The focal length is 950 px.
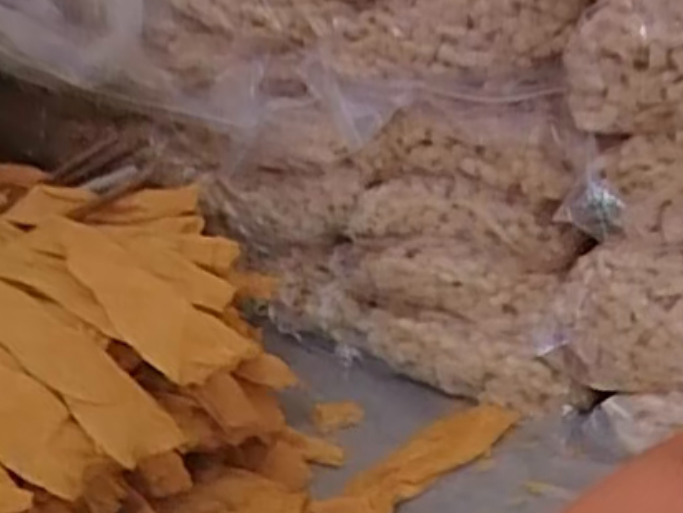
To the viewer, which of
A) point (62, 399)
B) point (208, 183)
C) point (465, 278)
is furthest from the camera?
point (208, 183)

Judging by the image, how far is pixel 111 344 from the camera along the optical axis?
40.45 inches

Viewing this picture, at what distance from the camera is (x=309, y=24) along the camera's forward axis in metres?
1.44

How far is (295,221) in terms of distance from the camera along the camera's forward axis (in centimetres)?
152.3

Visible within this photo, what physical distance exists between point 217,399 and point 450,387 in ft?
1.20

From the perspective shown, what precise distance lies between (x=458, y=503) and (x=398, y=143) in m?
0.52

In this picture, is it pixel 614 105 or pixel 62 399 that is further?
pixel 614 105

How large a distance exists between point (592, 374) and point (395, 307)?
353mm

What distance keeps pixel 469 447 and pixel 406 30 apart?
575 millimetres

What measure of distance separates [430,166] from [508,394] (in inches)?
13.36

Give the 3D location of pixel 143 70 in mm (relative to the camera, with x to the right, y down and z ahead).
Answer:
(-318, -296, 1572)

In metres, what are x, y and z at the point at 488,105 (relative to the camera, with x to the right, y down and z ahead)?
(0.197, -0.200, 1.292)

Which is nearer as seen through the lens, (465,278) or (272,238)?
(465,278)

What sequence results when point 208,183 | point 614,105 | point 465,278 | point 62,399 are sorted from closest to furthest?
1. point 62,399
2. point 614,105
3. point 465,278
4. point 208,183

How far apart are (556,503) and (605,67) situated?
0.52 metres

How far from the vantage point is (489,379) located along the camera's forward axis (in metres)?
1.30

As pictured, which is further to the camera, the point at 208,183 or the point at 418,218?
the point at 208,183

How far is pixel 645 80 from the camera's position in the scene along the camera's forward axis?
1.10 m

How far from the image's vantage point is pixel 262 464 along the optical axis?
1.22m

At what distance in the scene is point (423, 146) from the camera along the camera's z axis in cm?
136.3

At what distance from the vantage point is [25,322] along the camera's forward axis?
1.04 m

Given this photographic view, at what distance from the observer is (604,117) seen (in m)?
1.13

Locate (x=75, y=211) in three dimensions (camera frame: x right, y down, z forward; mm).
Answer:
(-345, -57, 1255)
